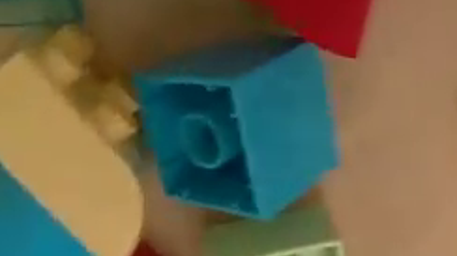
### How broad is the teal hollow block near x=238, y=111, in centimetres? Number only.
4.3

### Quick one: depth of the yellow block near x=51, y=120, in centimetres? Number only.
15.0

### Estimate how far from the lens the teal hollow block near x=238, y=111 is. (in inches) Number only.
5.9

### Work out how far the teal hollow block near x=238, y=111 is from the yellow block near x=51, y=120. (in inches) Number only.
1.5

